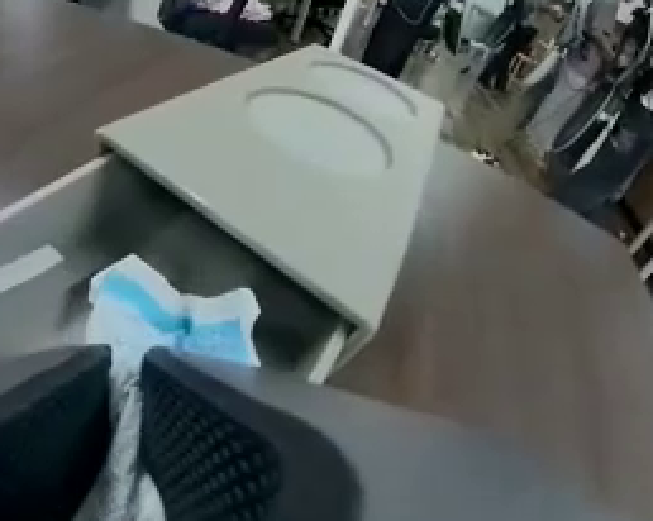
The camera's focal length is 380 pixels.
Tell me the distance from the viewpoint to the spot at (489, 102). Answer in millimeters. Answer in JSON.
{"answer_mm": 4086}

Which one is more in the foreground, the spot at (148, 137) or the spot at (256, 39)? Answer in JSON.
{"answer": "spot at (148, 137)"}

What's the range from the camera to the spot at (322, 137)? Answer in millimeters. Answer in JSON.
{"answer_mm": 184}

